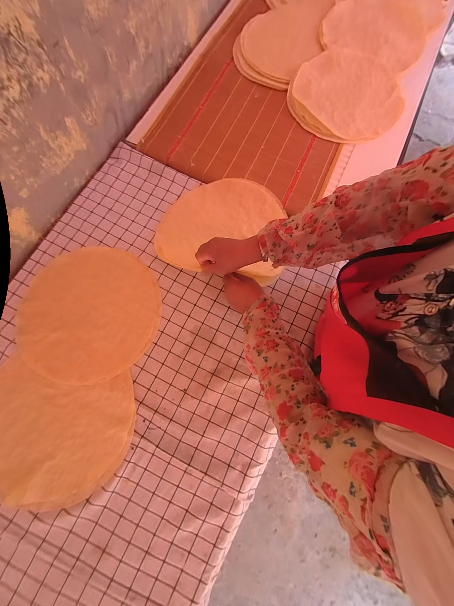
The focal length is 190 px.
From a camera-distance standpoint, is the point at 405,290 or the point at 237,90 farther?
the point at 237,90

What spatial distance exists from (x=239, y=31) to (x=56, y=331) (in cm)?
123.0

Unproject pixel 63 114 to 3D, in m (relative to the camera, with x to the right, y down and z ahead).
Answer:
(-0.433, -0.499, 0.513)

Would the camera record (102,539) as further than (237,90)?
No

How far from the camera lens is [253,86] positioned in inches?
26.46

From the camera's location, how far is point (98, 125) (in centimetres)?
60.1

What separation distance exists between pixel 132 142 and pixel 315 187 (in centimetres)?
60.6

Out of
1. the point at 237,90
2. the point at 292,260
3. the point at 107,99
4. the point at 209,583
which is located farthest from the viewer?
the point at 237,90

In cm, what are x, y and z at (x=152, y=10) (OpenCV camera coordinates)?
(-23.2, -90.8, 60.3)

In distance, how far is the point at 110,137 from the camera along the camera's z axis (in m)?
0.65

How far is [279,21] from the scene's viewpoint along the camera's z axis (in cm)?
75.6

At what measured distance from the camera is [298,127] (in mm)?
631

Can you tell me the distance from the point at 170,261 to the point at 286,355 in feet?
1.08

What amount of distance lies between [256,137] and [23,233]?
0.75m

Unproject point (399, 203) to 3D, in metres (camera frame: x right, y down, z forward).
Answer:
(0.218, -0.126, 0.246)

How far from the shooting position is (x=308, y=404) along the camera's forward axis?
0.26m

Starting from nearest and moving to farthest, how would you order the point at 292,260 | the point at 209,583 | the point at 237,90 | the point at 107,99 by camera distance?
1. the point at 292,260
2. the point at 209,583
3. the point at 107,99
4. the point at 237,90

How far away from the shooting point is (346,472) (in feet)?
0.59

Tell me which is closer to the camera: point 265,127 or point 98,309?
point 98,309

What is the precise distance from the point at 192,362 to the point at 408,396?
0.42 m

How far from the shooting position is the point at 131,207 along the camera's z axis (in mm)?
600

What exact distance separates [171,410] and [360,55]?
4.202ft

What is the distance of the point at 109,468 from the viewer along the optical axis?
1.443 feet
